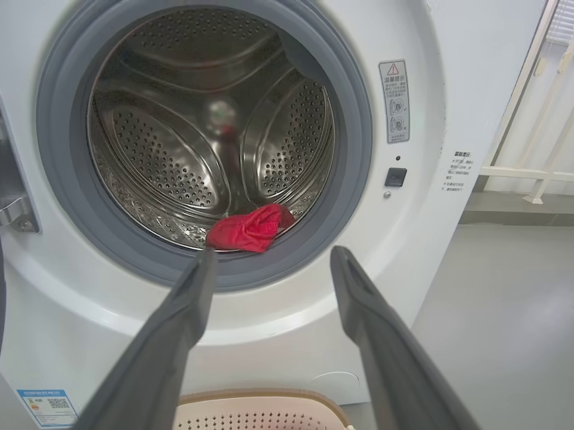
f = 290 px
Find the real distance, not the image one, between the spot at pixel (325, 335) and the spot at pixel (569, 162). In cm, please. 149.2 centimeters
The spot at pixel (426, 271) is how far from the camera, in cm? 39.7 centimeters
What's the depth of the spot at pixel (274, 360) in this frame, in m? 0.428 meters
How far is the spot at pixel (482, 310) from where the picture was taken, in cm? 82.4 centimeters
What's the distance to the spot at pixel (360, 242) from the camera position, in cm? 37.9 centimeters
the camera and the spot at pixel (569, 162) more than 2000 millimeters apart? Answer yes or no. no
